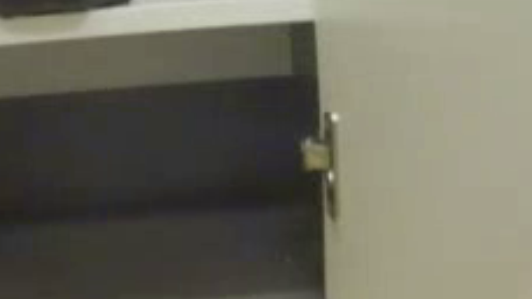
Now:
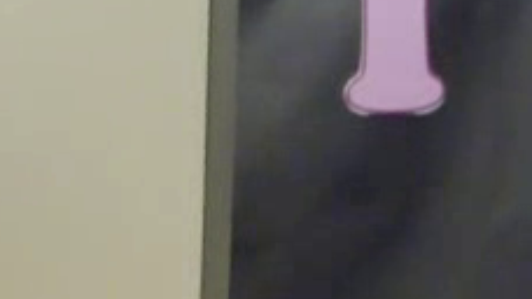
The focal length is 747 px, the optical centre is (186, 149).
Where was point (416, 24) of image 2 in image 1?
out of view
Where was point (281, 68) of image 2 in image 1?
out of view
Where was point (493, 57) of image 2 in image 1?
out of view
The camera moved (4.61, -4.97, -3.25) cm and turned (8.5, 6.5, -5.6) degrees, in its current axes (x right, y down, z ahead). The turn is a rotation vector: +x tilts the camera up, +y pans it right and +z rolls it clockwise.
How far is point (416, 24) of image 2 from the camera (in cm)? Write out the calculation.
In image 1: out of view, so can't triangulate
Depth by eye ≈ 97.0 cm
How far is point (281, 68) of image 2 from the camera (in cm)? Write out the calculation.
In image 1: out of view, so can't triangulate
Depth by eye ≈ 95.0 cm
